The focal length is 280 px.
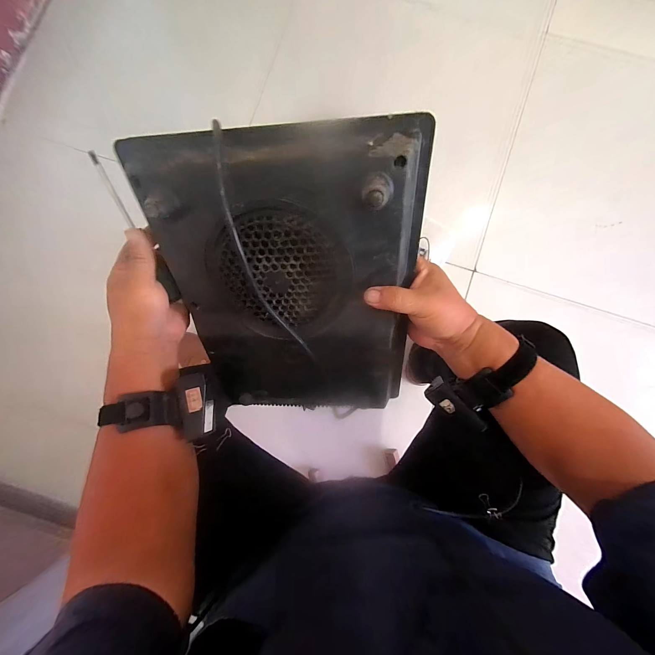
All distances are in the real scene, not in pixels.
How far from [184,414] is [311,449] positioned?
21.99 inches

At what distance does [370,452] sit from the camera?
77.2 centimetres

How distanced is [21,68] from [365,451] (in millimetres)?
1591

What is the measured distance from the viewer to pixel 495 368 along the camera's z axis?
282 mm

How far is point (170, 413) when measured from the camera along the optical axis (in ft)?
0.976

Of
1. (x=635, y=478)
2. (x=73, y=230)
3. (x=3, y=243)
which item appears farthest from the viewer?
(x=73, y=230)

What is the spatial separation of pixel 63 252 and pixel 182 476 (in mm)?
1371

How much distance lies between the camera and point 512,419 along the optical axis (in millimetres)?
284

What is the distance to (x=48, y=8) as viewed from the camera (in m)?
0.898

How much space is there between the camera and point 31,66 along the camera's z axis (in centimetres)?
88.4

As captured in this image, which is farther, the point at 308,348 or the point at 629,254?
the point at 629,254

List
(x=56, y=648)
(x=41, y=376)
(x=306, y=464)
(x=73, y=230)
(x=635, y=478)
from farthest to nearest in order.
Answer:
1. (x=41, y=376)
2. (x=73, y=230)
3. (x=306, y=464)
4. (x=635, y=478)
5. (x=56, y=648)

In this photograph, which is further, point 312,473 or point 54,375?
point 54,375

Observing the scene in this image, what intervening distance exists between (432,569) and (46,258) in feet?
5.231

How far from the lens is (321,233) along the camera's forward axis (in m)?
0.249

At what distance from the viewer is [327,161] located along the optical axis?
21.9 centimetres

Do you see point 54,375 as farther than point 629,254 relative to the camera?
Yes

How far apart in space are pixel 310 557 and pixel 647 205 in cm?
146.4

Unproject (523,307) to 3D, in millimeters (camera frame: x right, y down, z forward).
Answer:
(962, -98, 1363)

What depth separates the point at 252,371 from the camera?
0.366m

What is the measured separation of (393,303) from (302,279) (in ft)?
0.308

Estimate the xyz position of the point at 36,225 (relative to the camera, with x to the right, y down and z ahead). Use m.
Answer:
(-1.075, -0.377, 1.027)

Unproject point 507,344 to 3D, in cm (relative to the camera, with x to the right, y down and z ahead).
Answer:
(18.3, 1.8, 28.2)
